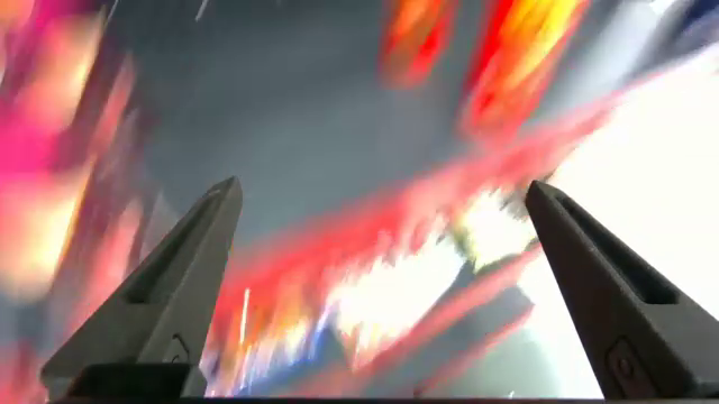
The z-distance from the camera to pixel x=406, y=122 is 37.1 centimeters.
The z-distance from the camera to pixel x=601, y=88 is 39.6 centimeters.
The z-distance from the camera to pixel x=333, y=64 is 43.5 centimeters.
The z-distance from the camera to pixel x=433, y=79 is 41.8 centimeters.
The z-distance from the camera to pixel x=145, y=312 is 7.5 centimeters.
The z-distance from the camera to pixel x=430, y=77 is 41.8 centimeters.
